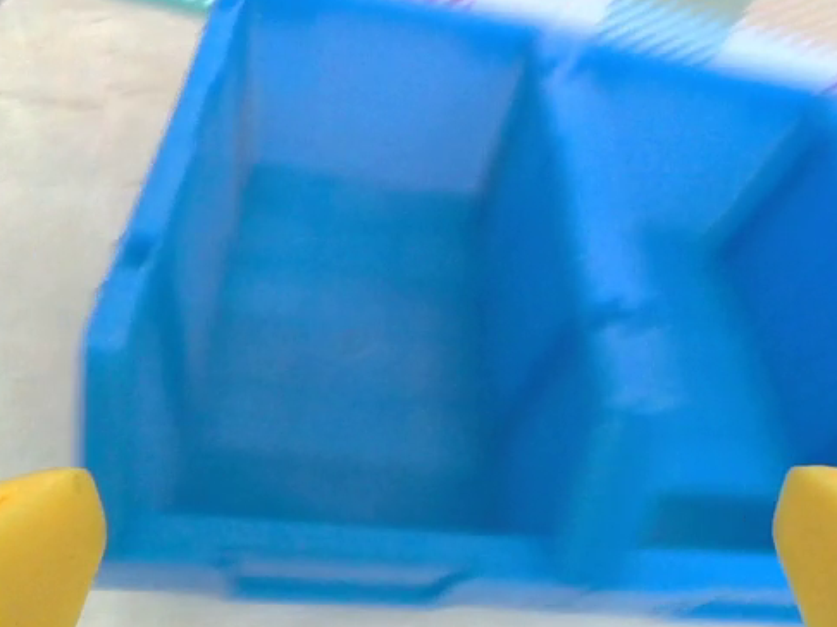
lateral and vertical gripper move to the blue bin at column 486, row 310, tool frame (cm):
right 2.6 / down 9.9
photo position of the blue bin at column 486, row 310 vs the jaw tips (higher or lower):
higher
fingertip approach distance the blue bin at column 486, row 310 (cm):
21.4
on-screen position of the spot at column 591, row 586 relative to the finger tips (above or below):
below
